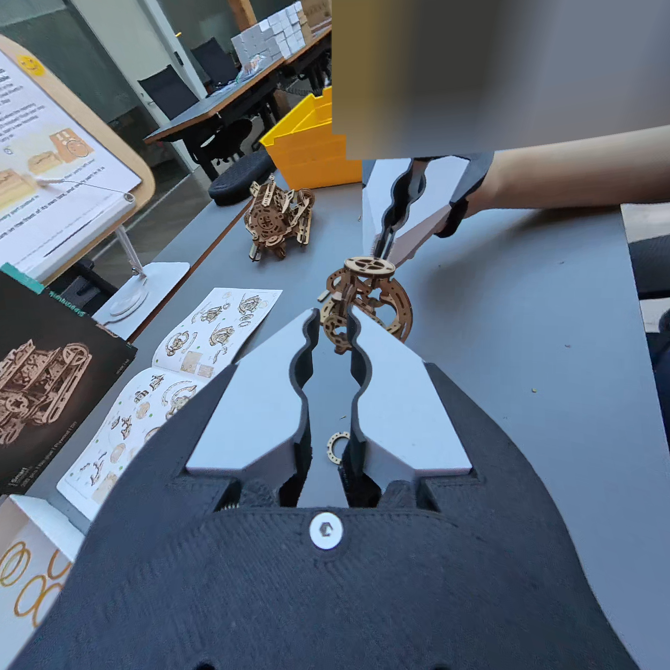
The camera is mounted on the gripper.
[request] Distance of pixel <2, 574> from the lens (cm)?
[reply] 26.6 cm
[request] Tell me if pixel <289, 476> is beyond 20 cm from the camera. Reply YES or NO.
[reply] NO
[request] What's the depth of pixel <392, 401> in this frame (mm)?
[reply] 81 mm
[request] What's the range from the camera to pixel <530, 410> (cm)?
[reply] 20.0 cm
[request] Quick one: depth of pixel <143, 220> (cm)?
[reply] 361.6 cm
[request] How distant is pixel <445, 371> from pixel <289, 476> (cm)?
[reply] 19.4 cm
